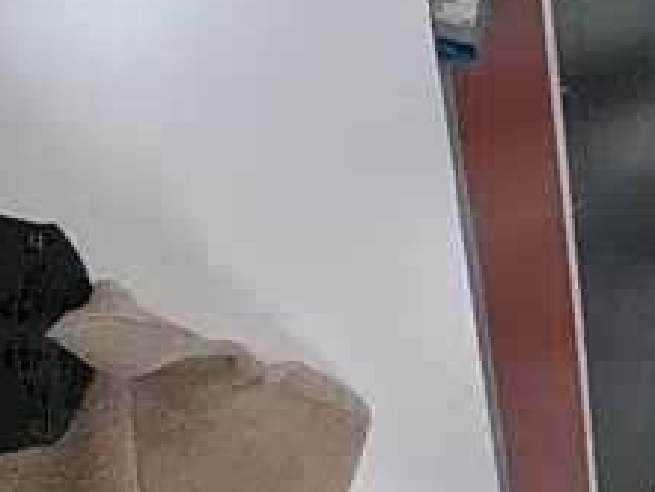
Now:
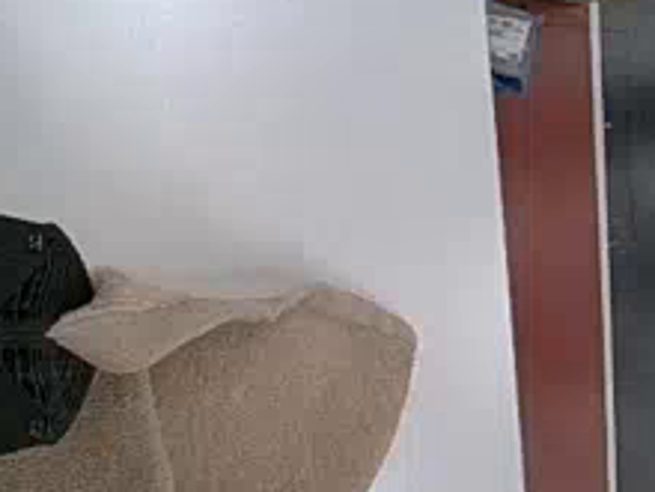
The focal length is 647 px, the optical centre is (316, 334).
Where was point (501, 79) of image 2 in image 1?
[455, 46]
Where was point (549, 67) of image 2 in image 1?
[502, 33]
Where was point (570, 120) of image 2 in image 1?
[526, 87]
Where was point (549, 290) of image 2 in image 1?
[515, 257]
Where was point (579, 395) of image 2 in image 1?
[551, 358]
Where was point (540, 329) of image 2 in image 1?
[509, 295]
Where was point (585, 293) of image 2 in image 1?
[551, 258]
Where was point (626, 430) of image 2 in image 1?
[600, 391]
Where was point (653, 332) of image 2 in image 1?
[620, 293]
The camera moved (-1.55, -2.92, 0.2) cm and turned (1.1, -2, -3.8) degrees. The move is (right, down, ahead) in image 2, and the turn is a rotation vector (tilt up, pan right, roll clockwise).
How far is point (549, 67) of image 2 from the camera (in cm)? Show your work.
Same point in image 1: (502, 33)
Lens distortion: small
With the camera's turn undone = (502, 33) rotated by (-1.1, 2, 3.8) degrees = (544, 58)
Shift in y = 58 - 67 = -9 px, too small to triangulate
Depth ≈ 234.9 cm
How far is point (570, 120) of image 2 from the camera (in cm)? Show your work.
Same point in image 1: (526, 87)
Lens distortion: small
With the camera's turn undone = (526, 87) rotated by (-1.1, 2, 3.8) degrees = (565, 113)
Shift in y = 113 - 120 = -7 px, too small to triangulate
Depth ≈ 251.1 cm
